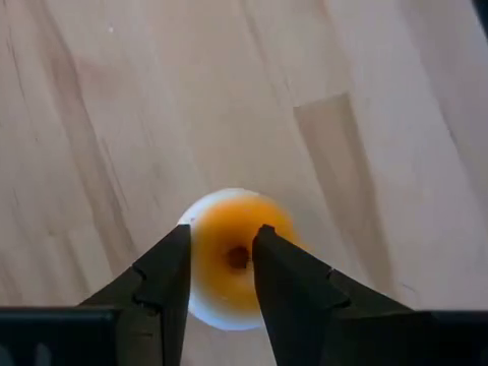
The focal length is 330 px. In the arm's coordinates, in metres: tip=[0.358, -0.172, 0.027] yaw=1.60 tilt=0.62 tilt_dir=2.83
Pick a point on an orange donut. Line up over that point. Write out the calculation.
Orange donut: pixel (233, 258)
Spot straight below the gripper: (228, 243)
Error right in the picture: about 0.001 m
Error up in the picture: about -0.005 m
Picture right, in the arm's axes = (cos(yaw), sin(yaw)) = (cos(1.60), sin(1.60)) = (-0.029, 1.000)
Picture up, in the arm's axes = (-sin(yaw), cos(yaw)) = (-1.000, -0.029)
Move = error right * picture right + error up * picture up = 0.001 * (-0.029, 1.000) + (-0.005) * (-1.000, -0.029) = (0.005, 0.001) m
New position = tip + move = (0.358, -0.172) + (0.005, 0.001) = (0.363, -0.171) m
Distance to move = sqrt(0.005^2 + 0.001^2) = 0.005 m
Lined up before moving (within 0.02 m)? 0.005 < 0.02, so yes
